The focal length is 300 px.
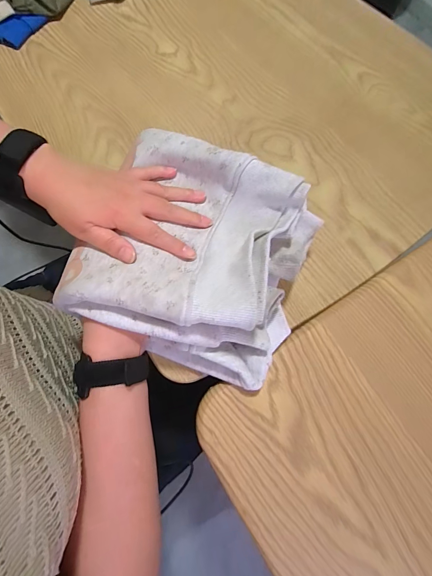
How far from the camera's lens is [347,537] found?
0.962ft

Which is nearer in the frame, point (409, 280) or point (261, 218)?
point (261, 218)

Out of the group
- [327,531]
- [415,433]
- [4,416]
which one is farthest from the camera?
[415,433]

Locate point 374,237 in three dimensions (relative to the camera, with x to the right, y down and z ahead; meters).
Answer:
(0.179, -0.066, 0.375)

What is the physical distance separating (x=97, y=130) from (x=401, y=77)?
443mm

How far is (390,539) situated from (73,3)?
79.1 cm

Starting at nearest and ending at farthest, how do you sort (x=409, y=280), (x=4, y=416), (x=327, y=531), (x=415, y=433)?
(x=4, y=416)
(x=327, y=531)
(x=415, y=433)
(x=409, y=280)

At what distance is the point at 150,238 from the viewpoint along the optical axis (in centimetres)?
26.3

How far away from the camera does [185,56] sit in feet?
1.353

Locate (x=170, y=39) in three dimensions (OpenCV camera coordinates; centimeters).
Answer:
(-7.4, -39.5, 41.6)

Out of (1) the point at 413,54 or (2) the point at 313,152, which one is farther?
(1) the point at 413,54

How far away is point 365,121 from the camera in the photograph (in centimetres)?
41.8

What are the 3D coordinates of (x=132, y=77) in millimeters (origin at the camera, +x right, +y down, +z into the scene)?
(-128, -321, 397)

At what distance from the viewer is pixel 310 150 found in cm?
39.5

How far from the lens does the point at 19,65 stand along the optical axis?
38.2 centimetres

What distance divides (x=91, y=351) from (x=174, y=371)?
93 mm

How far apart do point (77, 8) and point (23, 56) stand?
5.18 inches

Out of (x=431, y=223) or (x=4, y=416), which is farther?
(x=431, y=223)

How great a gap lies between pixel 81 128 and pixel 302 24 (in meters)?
0.396

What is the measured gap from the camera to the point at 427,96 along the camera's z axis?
1.433 ft

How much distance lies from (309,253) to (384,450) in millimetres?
198

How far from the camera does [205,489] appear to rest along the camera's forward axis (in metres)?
0.959

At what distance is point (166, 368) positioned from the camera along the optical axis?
31.1cm
